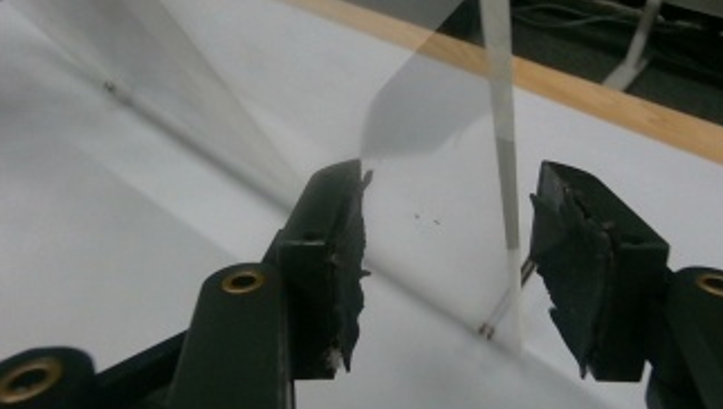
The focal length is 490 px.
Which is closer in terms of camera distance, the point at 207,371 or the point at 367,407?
the point at 207,371

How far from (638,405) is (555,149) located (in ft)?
0.551

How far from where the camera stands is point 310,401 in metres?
0.202

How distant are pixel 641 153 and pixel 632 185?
35mm

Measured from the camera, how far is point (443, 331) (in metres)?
0.221

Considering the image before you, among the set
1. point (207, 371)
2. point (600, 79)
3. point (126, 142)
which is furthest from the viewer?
point (600, 79)

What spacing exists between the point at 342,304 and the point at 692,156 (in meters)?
0.321

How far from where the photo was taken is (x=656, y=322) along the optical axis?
7.0cm

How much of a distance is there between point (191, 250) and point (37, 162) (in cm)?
13.4

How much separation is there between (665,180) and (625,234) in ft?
0.867

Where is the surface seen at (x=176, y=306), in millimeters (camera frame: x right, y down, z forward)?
(-86, 47, 237)

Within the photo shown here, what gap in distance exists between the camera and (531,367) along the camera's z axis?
0.208 m

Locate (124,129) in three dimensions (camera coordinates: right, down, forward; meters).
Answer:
(-0.158, -0.051, 0.338)

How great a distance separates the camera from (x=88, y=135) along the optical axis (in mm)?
334

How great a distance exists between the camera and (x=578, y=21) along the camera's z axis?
1.871 metres

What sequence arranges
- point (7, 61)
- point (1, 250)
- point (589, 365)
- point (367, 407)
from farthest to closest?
point (7, 61) > point (1, 250) > point (367, 407) > point (589, 365)

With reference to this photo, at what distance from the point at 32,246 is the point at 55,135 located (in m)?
0.100

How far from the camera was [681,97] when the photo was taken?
1.488m

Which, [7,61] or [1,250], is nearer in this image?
[1,250]

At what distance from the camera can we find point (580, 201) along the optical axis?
8.3cm

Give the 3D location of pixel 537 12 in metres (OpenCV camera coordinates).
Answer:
(0.728, -0.793, 1.922)

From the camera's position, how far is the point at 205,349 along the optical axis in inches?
2.41
